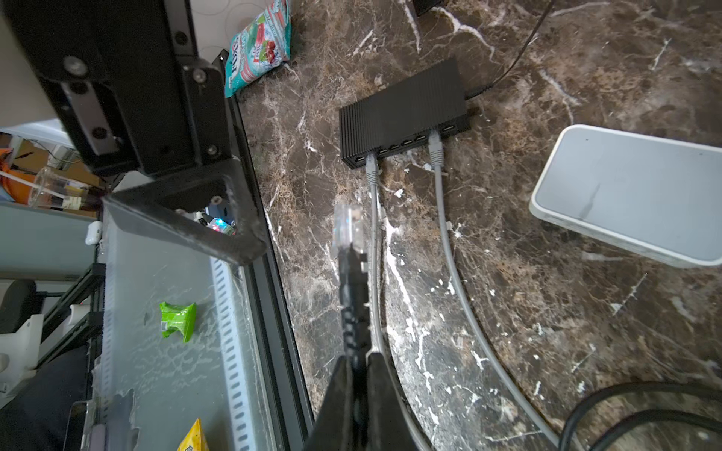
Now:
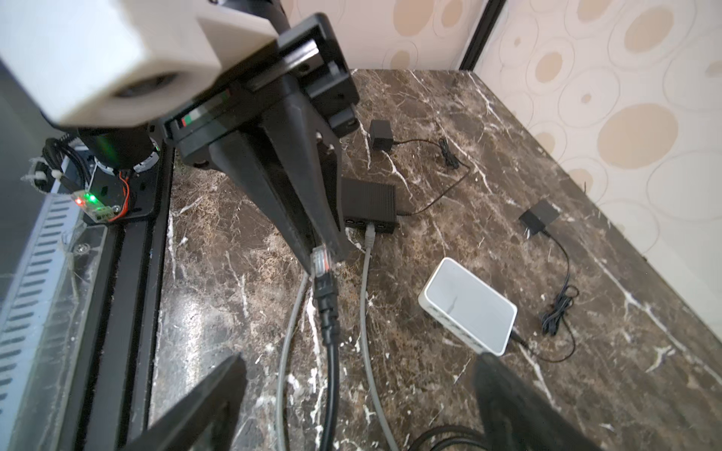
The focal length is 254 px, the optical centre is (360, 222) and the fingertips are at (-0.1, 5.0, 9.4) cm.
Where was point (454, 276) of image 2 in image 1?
[588, 151]
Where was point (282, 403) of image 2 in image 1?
[386, 352]
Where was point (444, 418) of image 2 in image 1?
[598, 363]
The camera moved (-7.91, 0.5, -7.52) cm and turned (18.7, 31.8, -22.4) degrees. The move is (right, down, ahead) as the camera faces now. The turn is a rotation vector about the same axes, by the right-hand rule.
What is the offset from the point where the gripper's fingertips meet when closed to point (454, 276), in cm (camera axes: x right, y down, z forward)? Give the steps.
In image 1: (588, 151)
Lens distortion: small
Corrected for the turn = (588, 151) rotated by (-18.7, -31.8, 22.4) degrees = (401, 289)
Parallax in x = 401 − 454 = -53 px
Pixels from centre = 401 − 360 = 41 px
Depth = (focal length × move right − pixels from centre × move ahead) ÷ parallax = (254 × (-7.91) − 41 × (-7.52)) ÷ (-53) = (-2009.14 − (-308.32)) ÷ (-53) = -1700.82 ÷ (-53) = 32.1 cm
Right of the camera ≈ 11.8 cm
Down from the camera ≈ 6.3 cm
From the fingertips = (right, down, depth) − fingertips = (11.8, 6.3, 32.1) − (-0.1, 5.0, 9.4) = (11.9, 1.3, 22.7) cm
Between the fingers? no
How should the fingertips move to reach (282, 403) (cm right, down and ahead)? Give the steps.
In image 1: (386, 352)
Lens distortion: small
Corrected for the turn = (386, 352) rotated by (-18.7, -31.8, 22.4) degrees = (114, 493)
Parallax in x = 114 − 282 = -168 px
Pixels from centre = 114 − 360 = -246 px
Depth = (focal length × move right − pixels from centre × move ahead) ÷ parallax = (254 × (-7.91) − (-246) × (-7.52)) ÷ (-168) = (-2009.14 − 1849.92) ÷ (-168) = -3859.06 ÷ (-168) = 23.0 cm
Right of the camera ≈ -7.2 cm
Down from the camera ≈ 15.3 cm
From the fingertips = (right, down, depth) − fingertips = (-7.2, 15.3, 23.0) − (-0.1, 5.0, 9.4) = (-7.1, 10.3, 13.6) cm
Between the fingers? no
